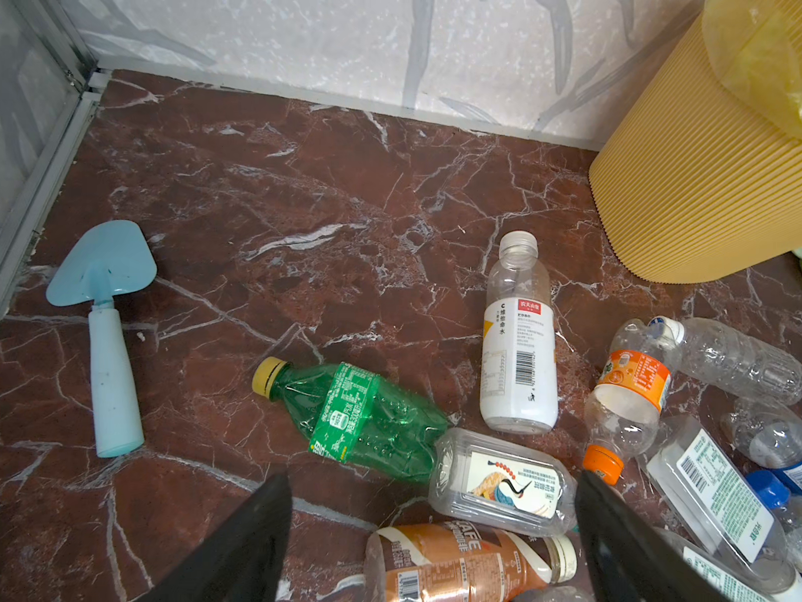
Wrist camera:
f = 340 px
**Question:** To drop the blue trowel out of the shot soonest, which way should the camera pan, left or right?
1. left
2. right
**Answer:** 2

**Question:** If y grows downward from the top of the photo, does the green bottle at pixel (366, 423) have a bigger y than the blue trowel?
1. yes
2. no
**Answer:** 1

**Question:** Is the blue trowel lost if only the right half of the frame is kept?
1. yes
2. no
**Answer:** 1

